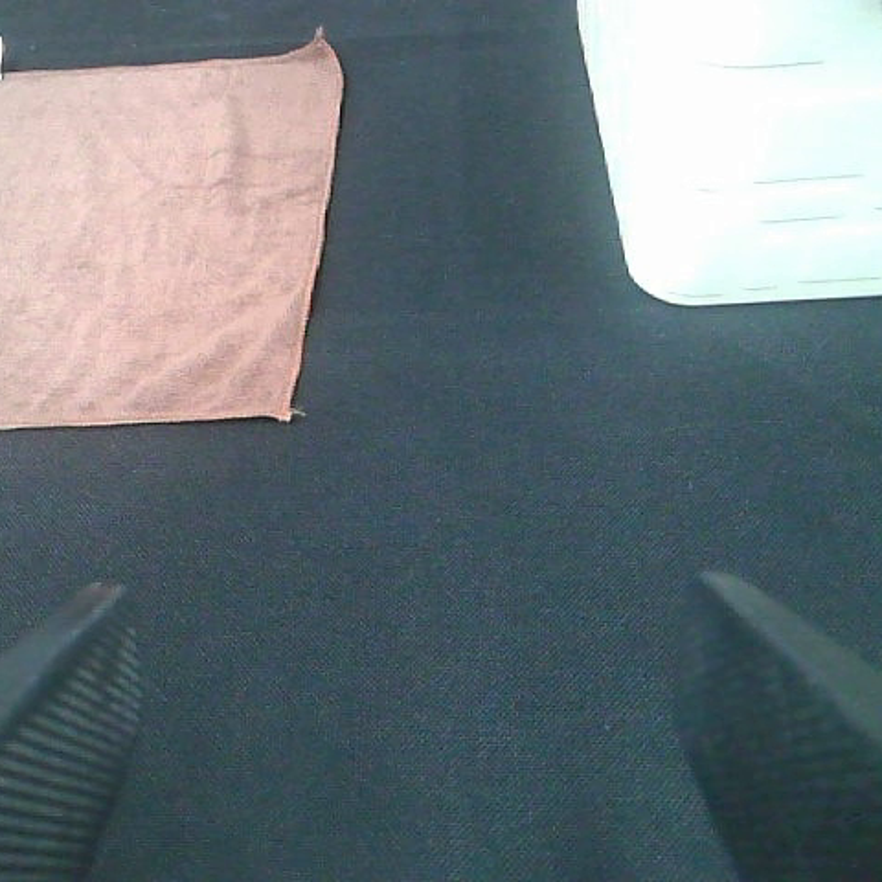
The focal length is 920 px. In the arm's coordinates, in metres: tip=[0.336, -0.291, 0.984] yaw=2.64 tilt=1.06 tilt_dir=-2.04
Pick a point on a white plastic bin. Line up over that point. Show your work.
White plastic bin: pixel (787, 149)
Where the gripper would land: below the picture
Offset right in the picture ~ 0.157 m
Offset up in the picture ~ 0.269 m
Picture right, in the arm's axes = (cos(yaw), sin(yaw)) = (cos(2.64), sin(2.64)) = (-0.877, 0.481)
Picture up, in the arm's axes = (-sin(yaw), cos(yaw)) = (-0.481, -0.877)
Move = offset right * picture right + offset up * picture up = 0.157 * (-0.877, 0.481) + 0.269 * (-0.481, -0.877) = (-0.267, -0.160) m
New position = tip + move = (0.336, -0.291) + (-0.267, -0.160) = (0.069, -0.451) m
Distance to move = sqrt((-0.267)**2 + (-0.160)**2) = 0.311 m
Already lined up (within 0.02 m)? 0.311 >= 0.02, so no
